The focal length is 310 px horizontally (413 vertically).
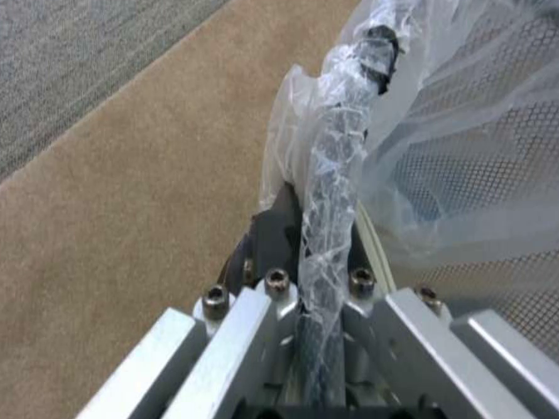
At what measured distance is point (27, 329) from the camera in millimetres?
358

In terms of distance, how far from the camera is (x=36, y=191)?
41.6 cm

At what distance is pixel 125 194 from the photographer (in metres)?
0.448

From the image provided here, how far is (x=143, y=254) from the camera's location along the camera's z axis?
42.4cm

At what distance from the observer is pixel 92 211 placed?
0.426 meters

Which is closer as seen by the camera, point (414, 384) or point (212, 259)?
point (414, 384)

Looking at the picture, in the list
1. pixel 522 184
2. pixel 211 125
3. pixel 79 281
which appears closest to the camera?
pixel 522 184

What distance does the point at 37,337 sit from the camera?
35.8 centimetres

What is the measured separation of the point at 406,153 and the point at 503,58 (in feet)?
0.223

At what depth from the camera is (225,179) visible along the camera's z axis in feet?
1.636

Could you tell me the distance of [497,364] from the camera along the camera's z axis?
7.4 centimetres

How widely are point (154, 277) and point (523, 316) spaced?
1.294 ft

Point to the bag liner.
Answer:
[335,169]

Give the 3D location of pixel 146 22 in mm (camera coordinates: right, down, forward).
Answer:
(-258, -273, 585)

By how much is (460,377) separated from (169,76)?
573mm

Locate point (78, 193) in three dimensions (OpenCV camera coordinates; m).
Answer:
(-0.288, -0.018, 0.430)

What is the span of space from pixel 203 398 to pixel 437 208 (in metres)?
0.215

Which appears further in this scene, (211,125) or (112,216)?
(211,125)
